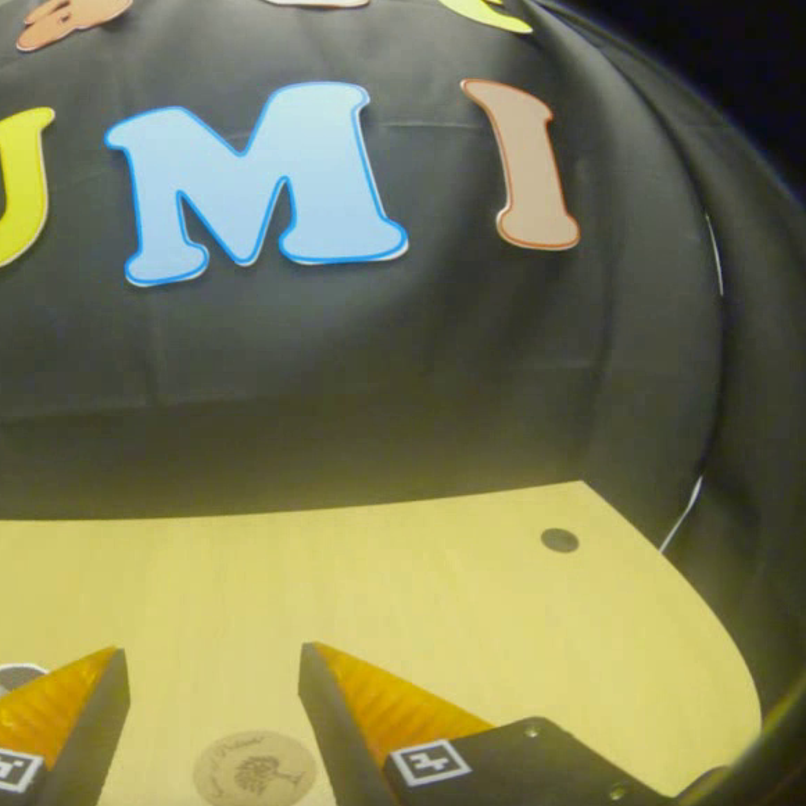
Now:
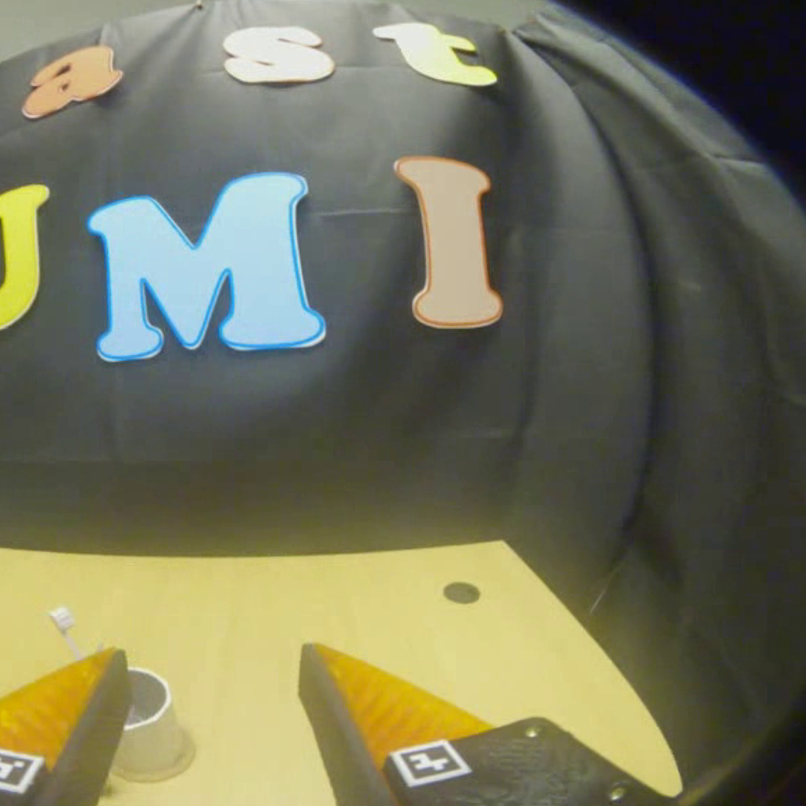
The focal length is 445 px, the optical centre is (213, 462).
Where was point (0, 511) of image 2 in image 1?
[19, 476]
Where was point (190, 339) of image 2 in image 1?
[243, 254]
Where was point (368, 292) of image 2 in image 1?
[446, 206]
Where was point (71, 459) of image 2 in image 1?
[101, 408]
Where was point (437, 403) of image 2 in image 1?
[521, 330]
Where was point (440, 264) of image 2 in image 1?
[519, 182]
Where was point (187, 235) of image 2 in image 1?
[231, 143]
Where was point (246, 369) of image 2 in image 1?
[312, 288]
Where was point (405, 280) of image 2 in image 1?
[486, 196]
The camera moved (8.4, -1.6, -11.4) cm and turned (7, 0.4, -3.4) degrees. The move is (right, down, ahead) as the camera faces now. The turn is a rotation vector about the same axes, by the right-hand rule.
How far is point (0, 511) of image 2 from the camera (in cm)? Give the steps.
Same point in image 1: (19, 476)
Lens distortion: too large to triangulate
Depth ~ 81.8 cm
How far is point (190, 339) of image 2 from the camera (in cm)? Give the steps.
Same point in image 1: (243, 254)
Lens distortion: too large to triangulate
Depth ~ 66.0 cm
